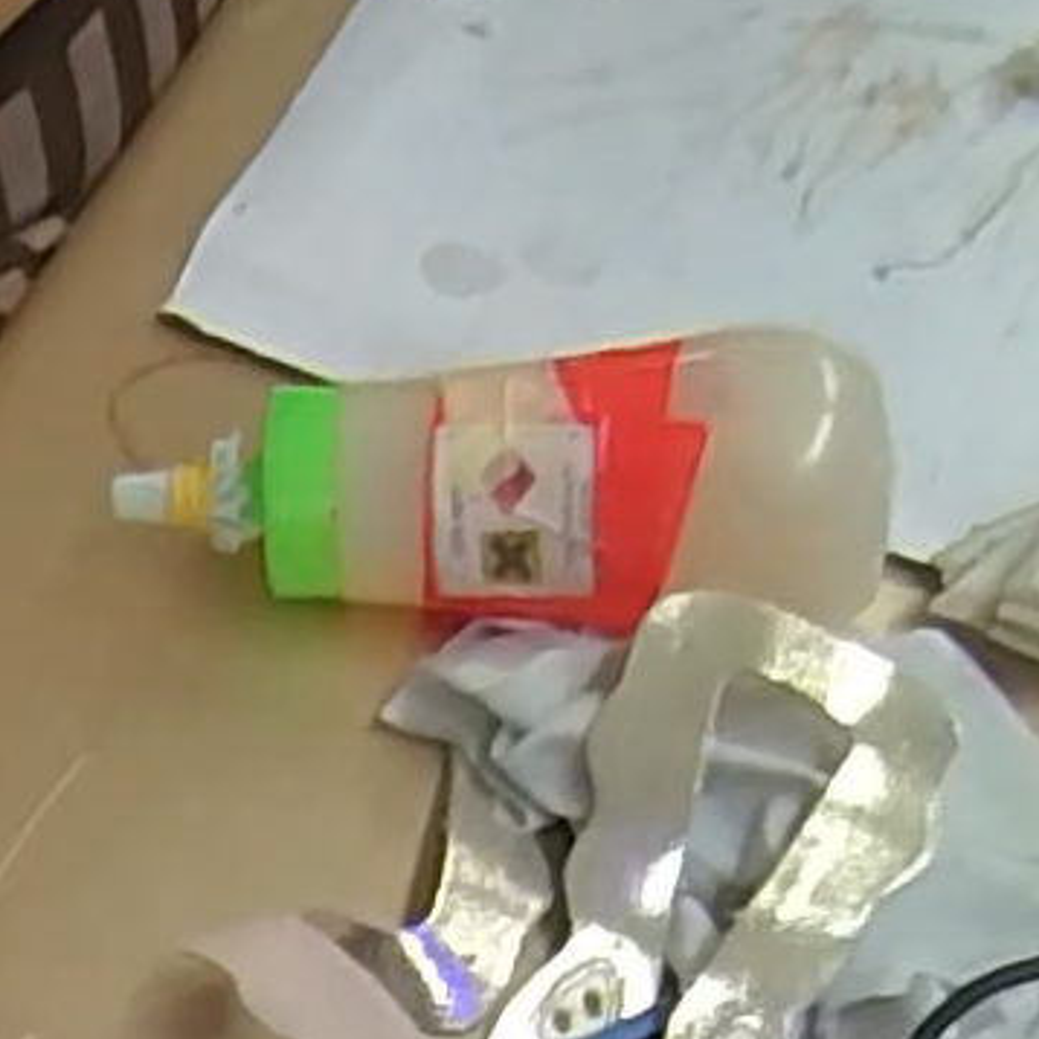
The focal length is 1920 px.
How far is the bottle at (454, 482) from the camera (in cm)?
39.8
